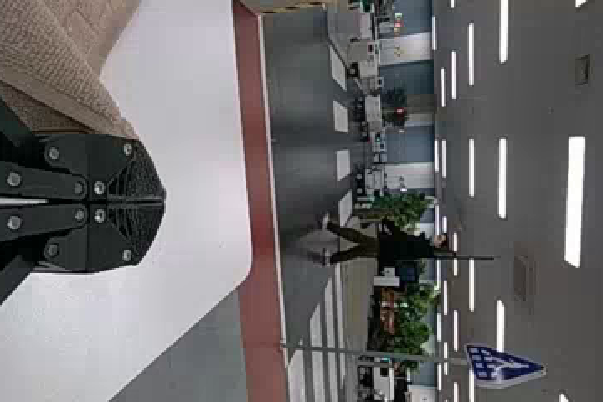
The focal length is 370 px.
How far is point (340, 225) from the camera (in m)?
6.851
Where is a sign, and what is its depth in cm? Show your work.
Pixel: (503, 371)
Edge pixels: (471, 366), (543, 366)
Span in the image = 543 - 471 = 72 px
Physical span ~ 50.4 cm
Distance = focal length * physical span / span in the image = 370 * 50.4 / 72 = 259.0 cm
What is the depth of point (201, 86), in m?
0.456
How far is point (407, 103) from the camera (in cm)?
1167.3
